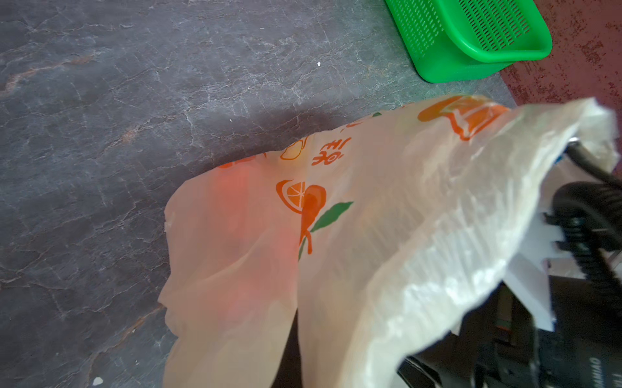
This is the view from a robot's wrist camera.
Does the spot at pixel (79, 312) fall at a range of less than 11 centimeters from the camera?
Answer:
No
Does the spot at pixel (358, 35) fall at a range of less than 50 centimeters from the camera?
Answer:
Yes
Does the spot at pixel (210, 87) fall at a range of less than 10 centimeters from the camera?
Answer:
No
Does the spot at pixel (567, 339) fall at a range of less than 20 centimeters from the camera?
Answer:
Yes
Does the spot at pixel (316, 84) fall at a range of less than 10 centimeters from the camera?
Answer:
No
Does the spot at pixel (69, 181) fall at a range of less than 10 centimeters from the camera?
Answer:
No
